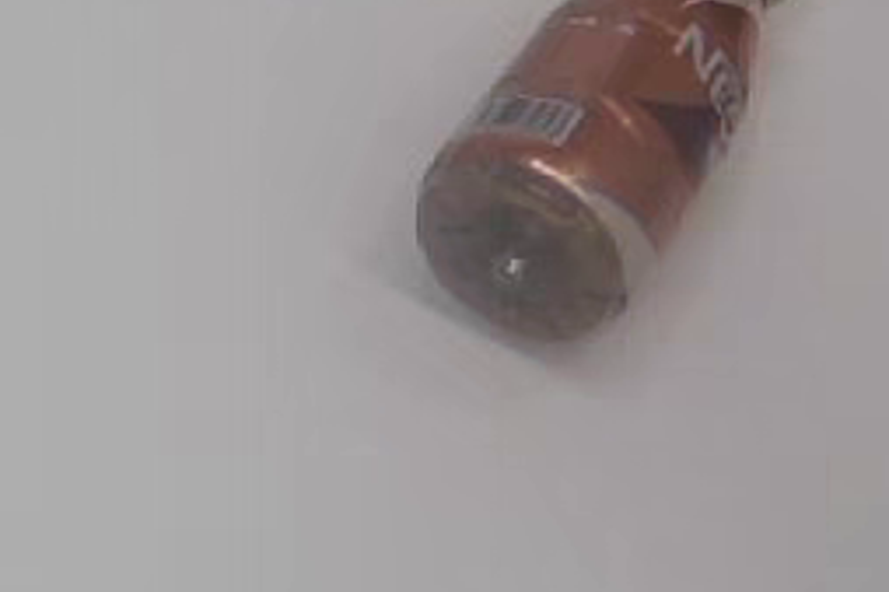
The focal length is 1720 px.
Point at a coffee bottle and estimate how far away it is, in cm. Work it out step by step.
Pixel: (617, 138)
Edge pixels: (537, 33), (715, 162)
Size in pixels = √((715 - 537)² + (162 - 33)²) = 220 px
True size ≈ 5.3 cm
Depth = focal length · true size / size in pixels = 1720 · 5.3 / 220 = 41.4 cm
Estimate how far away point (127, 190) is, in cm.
45.0
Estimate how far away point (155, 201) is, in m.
0.448
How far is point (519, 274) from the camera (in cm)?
40.7
